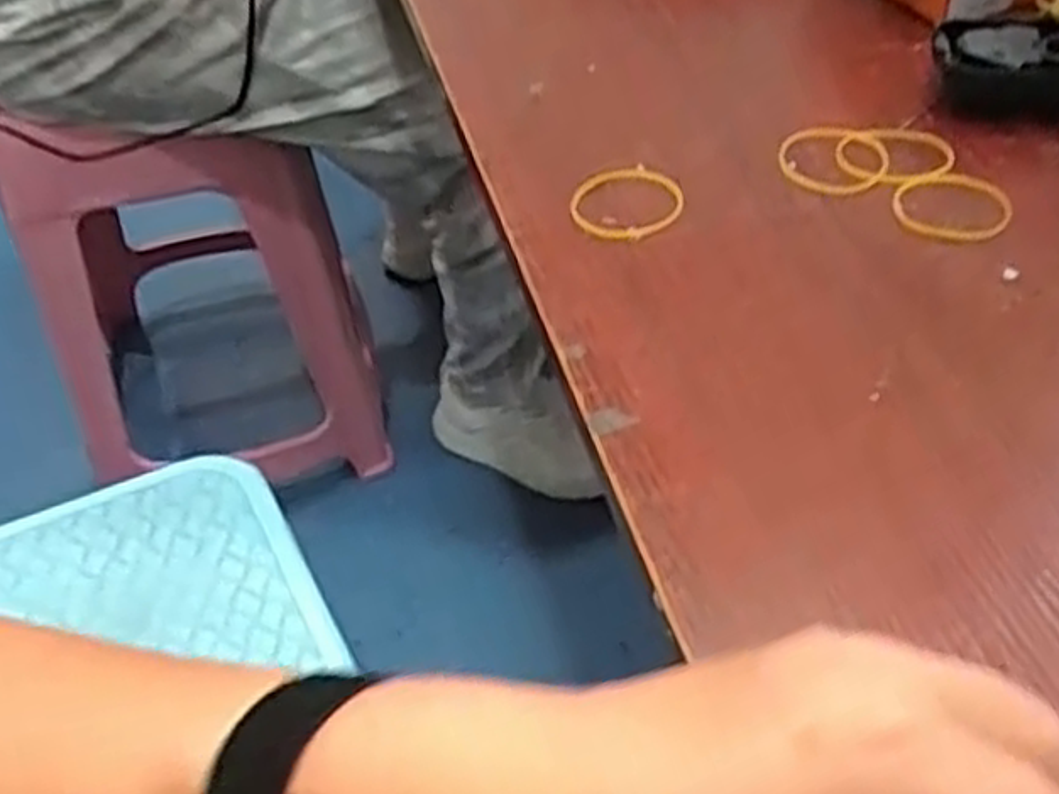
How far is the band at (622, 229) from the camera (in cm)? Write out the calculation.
Edge pixels: (570, 216), (683, 194)
True span ≈ 4.9 cm
Span in the image = √((683 − 570)² + (216 − 194)²) = 115 px
Focal length ≈ 1140 px
Distance = focal length × true span / span in the image = 1140 × 4.9 / 115 = 48.6 cm
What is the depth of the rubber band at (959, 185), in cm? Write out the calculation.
Edge pixels: (891, 208), (1012, 208)
True span ≈ 5.2 cm
Span in the image = 1012 − 891 = 121 px
Distance = focal length × true span / span in the image = 1140 × 5.2 / 121 = 49.0 cm
